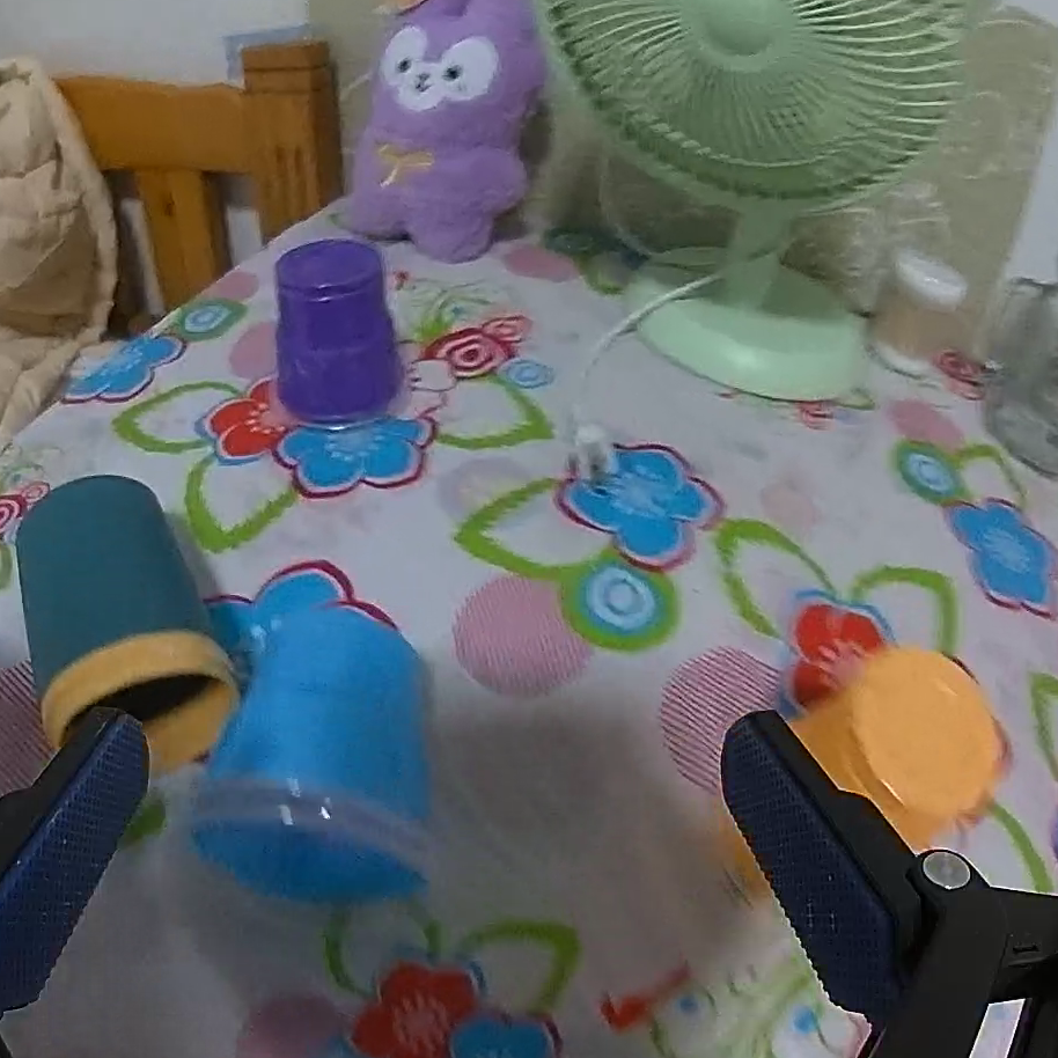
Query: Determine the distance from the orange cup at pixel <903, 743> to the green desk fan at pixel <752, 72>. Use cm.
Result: 26.5
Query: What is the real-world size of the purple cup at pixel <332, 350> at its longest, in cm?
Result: 9.2
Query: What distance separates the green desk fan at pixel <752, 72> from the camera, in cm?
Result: 23.9
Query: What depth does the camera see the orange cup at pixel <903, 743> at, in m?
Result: 0.145
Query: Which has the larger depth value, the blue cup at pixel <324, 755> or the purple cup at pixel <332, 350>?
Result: purple cup
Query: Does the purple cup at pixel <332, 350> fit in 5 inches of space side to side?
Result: Yep.
